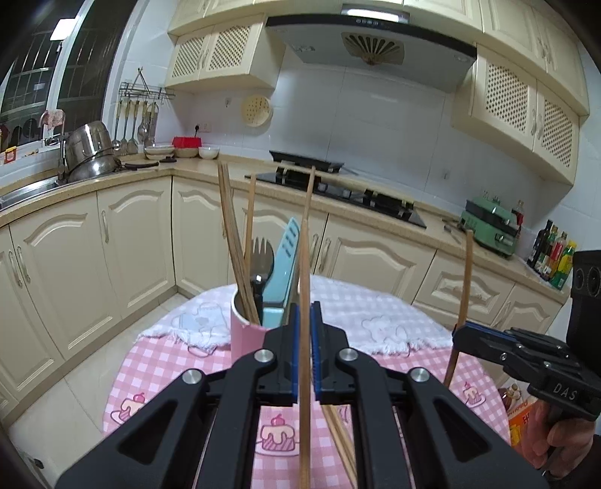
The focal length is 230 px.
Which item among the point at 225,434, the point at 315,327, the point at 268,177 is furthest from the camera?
the point at 268,177

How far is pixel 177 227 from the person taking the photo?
1099 millimetres

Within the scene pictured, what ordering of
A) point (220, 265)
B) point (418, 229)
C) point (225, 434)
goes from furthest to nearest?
point (220, 265)
point (418, 229)
point (225, 434)

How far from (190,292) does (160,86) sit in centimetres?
145.0

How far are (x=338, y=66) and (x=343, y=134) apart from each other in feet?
1.503

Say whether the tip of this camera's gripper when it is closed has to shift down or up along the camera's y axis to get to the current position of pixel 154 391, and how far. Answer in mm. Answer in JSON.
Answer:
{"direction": "down", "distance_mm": 124}

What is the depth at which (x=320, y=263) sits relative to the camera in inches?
34.74

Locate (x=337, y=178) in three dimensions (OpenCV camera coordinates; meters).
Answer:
(0.138, -0.288, 0.876)

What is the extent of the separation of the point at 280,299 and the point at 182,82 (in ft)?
5.280

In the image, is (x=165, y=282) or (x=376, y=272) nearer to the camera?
(x=376, y=272)

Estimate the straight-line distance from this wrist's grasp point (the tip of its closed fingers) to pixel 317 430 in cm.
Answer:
17.4

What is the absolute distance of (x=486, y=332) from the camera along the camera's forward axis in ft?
0.354

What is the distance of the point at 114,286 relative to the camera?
32.35 inches

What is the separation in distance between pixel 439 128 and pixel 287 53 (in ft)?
3.426

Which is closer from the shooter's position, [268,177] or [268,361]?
[268,361]

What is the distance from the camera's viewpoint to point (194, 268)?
1165 mm

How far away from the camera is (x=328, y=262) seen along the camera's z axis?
2.858ft

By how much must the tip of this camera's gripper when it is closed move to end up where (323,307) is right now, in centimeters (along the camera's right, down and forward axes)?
(3.7, 6.2, 26.9)

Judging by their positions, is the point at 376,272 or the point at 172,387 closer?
the point at 172,387

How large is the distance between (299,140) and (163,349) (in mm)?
1334

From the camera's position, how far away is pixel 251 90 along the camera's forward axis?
49.37 inches

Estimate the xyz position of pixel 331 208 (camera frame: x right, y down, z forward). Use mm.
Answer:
(98, -148, 789)

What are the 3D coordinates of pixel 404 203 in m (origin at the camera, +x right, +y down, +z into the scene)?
(0.474, -0.225, 0.986)

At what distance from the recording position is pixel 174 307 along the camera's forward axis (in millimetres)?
1206

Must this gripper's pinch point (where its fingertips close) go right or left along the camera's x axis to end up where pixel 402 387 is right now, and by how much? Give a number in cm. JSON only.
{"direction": "right", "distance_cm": 3.5}

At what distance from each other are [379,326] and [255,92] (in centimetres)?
154.2

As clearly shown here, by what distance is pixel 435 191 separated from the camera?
44.51 inches
